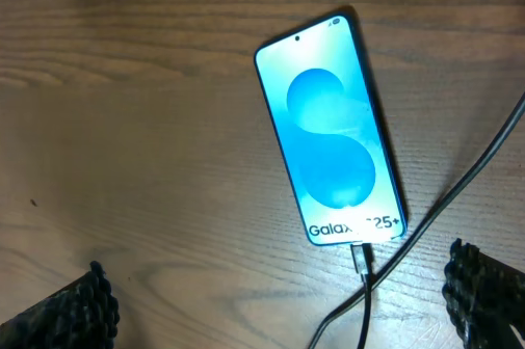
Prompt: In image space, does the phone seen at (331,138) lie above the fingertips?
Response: yep

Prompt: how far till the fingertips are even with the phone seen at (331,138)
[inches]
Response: 6.0 in

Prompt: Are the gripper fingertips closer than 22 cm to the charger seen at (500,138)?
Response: yep

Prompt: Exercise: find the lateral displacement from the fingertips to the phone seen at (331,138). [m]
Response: 0.043 m to the right

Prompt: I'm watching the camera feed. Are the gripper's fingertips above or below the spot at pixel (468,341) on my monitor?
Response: above

